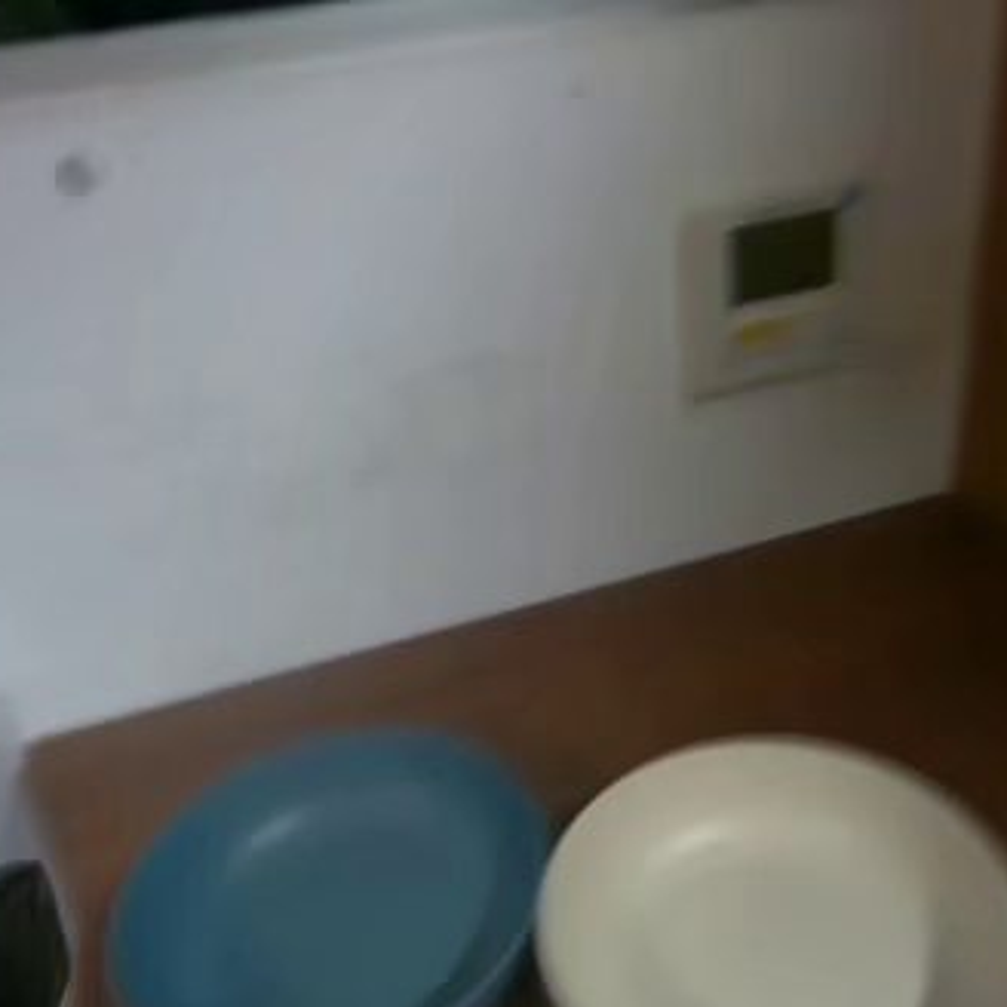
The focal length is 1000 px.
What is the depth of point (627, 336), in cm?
61.9
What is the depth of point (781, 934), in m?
0.458
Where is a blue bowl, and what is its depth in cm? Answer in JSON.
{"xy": [333, 888], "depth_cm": 50.3}
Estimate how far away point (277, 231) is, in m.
0.525
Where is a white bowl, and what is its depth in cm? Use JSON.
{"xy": [796, 937], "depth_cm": 45.6}
